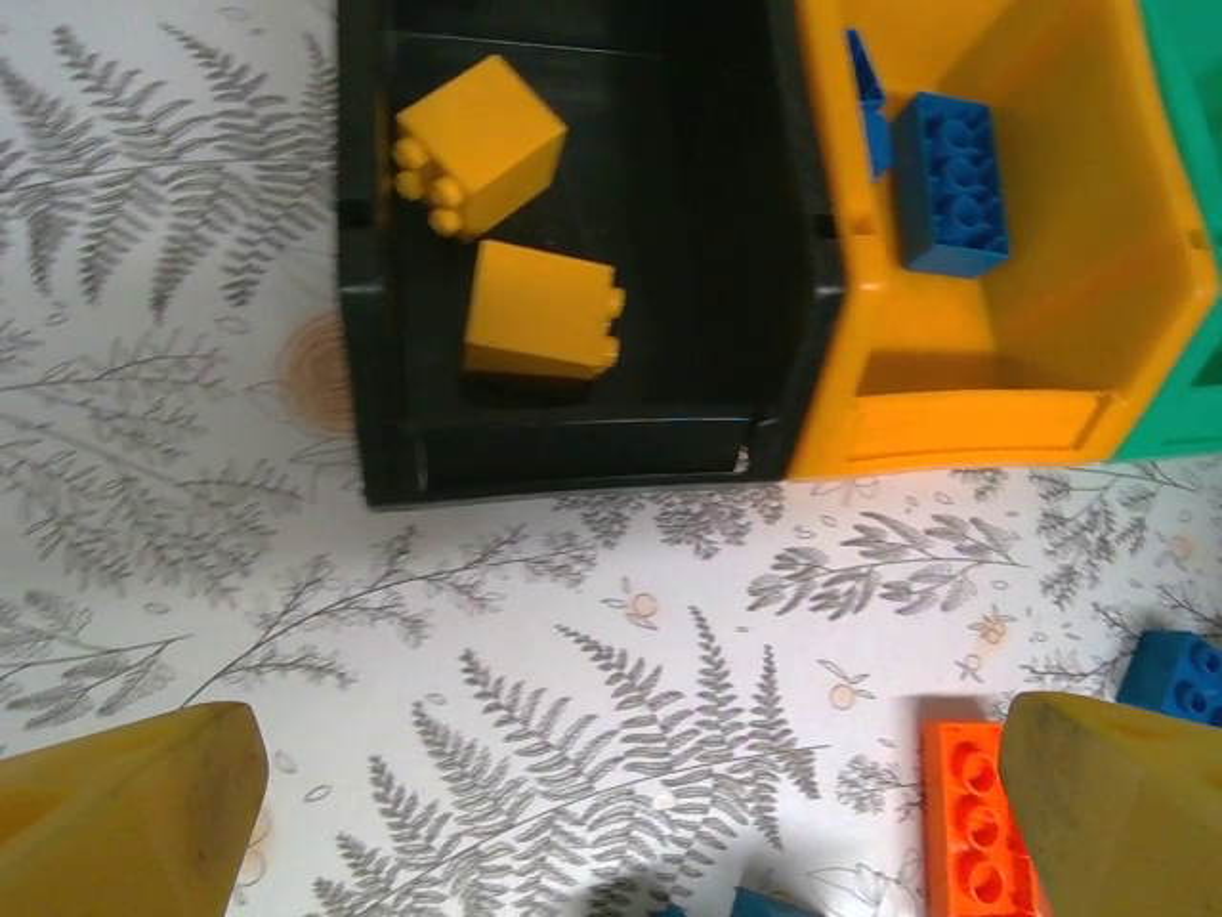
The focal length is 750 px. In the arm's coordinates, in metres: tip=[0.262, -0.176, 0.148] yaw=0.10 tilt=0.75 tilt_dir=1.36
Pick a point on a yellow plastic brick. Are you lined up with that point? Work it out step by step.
Yellow plastic brick: at (482, 142)
Where the gripper would land if lowered vertically: (509, 688)
Error right in the image ≈ -0.016 m
Error up in the image ≈ 0.154 m
Image right, in the arm's axes = (cos(yaw), sin(yaw)) = (cos(0.10), sin(0.10)) = (0.995, 0.100)
Image up, in the arm's axes = (-sin(yaw), cos(yaw)) = (-0.100, 0.995)
Move = error right × image right + error up × image up = -0.016 × (0.995, 0.100) + 0.154 × (-0.100, 0.995) = (-0.031, 0.152) m
Goal = tip + move = (0.262, -0.176) + (-0.031, 0.152) = (0.231, -0.024) m
Length of the move = √((-0.031)² + 0.152²) = 0.155 m
Lined up (within 0.02 m)? 0.155 ≥ 0.02, so no
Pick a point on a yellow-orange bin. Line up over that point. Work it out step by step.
Yellow-orange bin: at (1037, 362)
Where the gripper would land if lowered vertically: (509, 688)
Error right in the image ≈ 0.183 m
Error up in the image ≈ 0.107 m
Image right, in the arm's axes = (cos(yaw), sin(yaw)) = (cos(0.10), sin(0.10)) = (0.995, 0.100)
Image up, in the arm's axes = (-sin(yaw), cos(yaw)) = (-0.100, 0.995)
Move = error right × image right + error up × image up = 0.183 × (0.995, 0.100) + 0.107 × (-0.100, 0.995) = (0.171, 0.125) m
Goal = tip + move = (0.262, -0.176) + (0.171, 0.125) = (0.433, -0.051) m
Length of the move = √(0.171² + 0.125²) = 0.212 m
Lined up already (within 0.02 m)? 0.212 ≥ 0.02, so no
